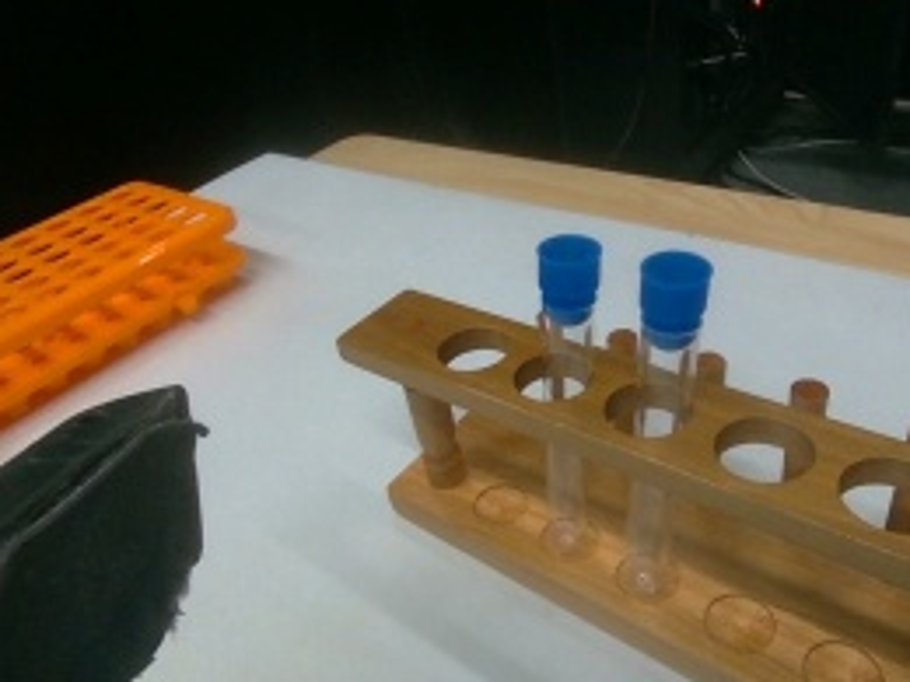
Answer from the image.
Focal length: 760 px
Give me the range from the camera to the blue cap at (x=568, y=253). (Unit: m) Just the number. 0.187
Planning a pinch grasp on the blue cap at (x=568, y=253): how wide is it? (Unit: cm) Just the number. 1.4
